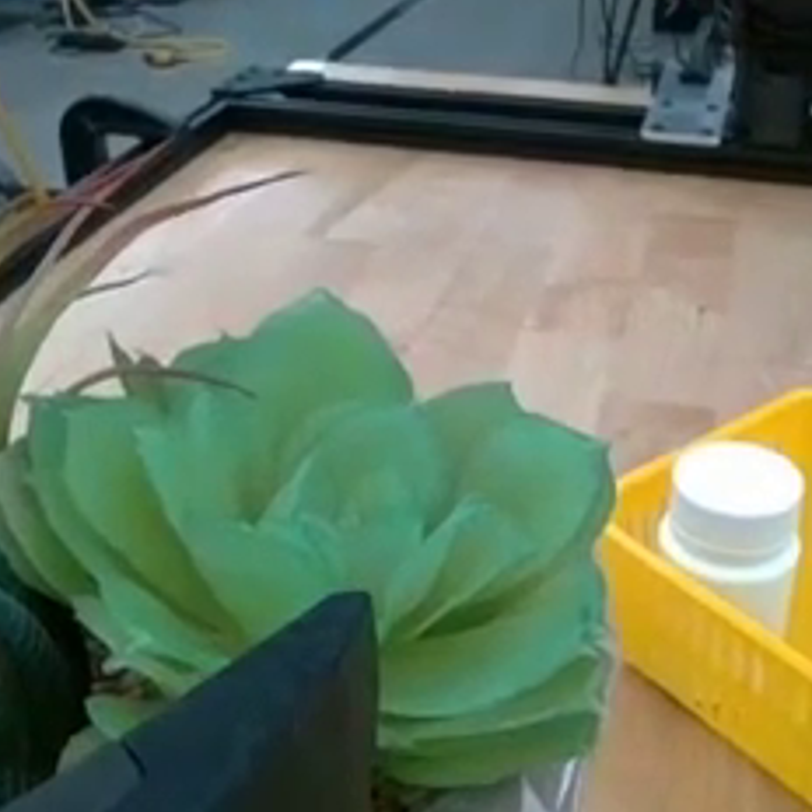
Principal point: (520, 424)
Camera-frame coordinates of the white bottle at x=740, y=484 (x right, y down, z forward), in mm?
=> (61, 16, 315)
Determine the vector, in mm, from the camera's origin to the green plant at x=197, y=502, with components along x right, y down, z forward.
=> (-46, 11, 163)
